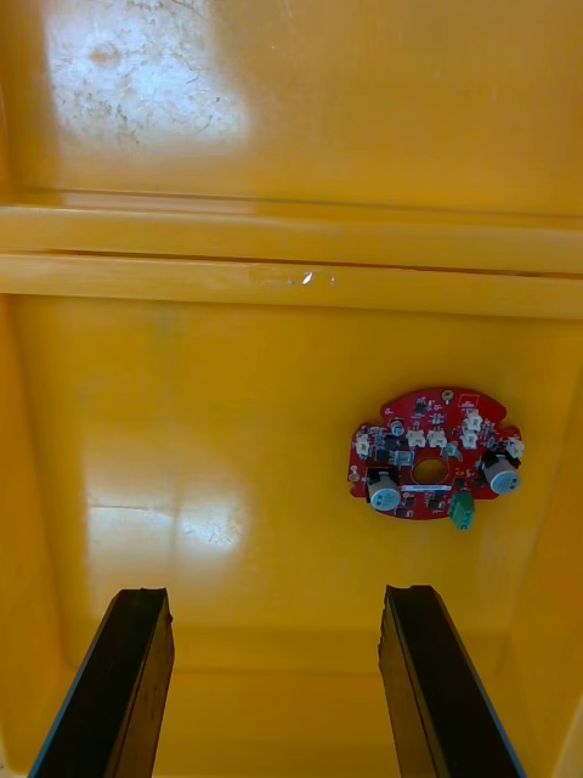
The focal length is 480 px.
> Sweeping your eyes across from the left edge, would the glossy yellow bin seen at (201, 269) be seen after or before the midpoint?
before
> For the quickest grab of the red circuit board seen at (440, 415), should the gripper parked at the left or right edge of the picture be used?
right
